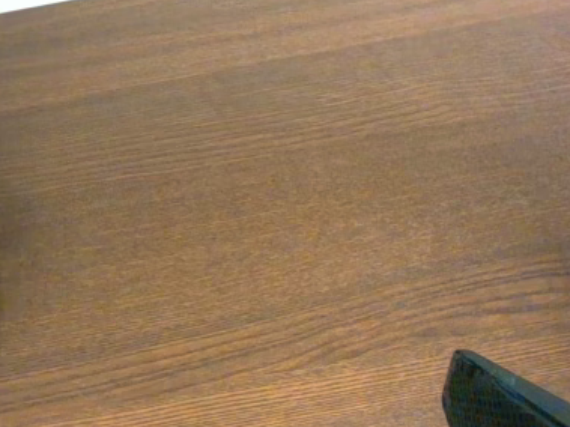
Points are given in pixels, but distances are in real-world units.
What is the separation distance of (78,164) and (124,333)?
6.12 inches

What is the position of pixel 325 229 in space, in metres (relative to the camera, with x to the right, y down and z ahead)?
(0.029, 0.012, 0.373)

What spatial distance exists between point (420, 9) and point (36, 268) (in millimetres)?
427

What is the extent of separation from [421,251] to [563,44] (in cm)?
26.1

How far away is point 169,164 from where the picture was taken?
1.302 ft

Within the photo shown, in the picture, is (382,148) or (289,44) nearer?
(382,148)

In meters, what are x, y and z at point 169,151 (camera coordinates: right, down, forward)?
(-0.099, -0.053, 0.404)

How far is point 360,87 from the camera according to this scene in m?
0.444

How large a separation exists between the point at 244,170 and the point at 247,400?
0.578ft

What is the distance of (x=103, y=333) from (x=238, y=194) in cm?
14.5

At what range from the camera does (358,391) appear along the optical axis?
1.035 ft

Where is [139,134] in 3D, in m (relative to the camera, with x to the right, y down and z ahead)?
(-0.127, -0.069, 0.411)

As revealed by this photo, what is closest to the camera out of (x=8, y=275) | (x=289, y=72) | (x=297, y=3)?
(x=8, y=275)

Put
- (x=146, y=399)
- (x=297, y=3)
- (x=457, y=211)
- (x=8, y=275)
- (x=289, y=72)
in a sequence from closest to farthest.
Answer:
(x=146, y=399) < (x=8, y=275) < (x=457, y=211) < (x=289, y=72) < (x=297, y=3)

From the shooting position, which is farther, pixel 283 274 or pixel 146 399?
pixel 283 274

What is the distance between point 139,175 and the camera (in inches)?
15.38

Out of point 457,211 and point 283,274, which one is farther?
point 457,211

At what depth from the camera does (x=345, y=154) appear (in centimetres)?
40.8

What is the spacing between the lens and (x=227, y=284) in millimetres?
347

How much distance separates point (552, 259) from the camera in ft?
1.207

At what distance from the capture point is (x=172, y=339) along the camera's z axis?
1.067 feet

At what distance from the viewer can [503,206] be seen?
0.388 m

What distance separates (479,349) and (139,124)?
313 mm
